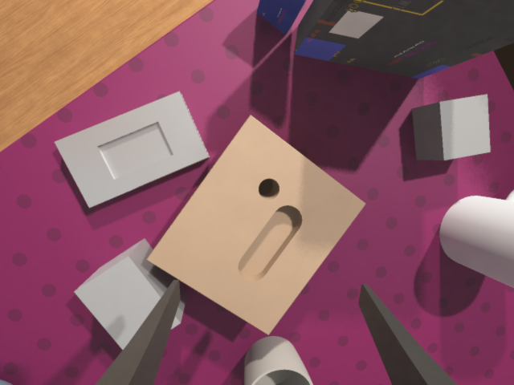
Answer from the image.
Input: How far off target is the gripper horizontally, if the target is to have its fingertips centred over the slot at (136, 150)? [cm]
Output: 12.0
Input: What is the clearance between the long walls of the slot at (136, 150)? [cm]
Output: 3.1
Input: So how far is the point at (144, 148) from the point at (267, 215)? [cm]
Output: 12.5
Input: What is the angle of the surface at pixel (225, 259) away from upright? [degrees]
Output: 90
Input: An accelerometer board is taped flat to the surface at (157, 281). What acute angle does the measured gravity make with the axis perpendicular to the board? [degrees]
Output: 90
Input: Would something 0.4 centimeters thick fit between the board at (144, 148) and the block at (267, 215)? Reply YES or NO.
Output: YES
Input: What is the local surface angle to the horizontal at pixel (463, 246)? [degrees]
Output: 90
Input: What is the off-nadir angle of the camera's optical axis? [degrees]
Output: 10
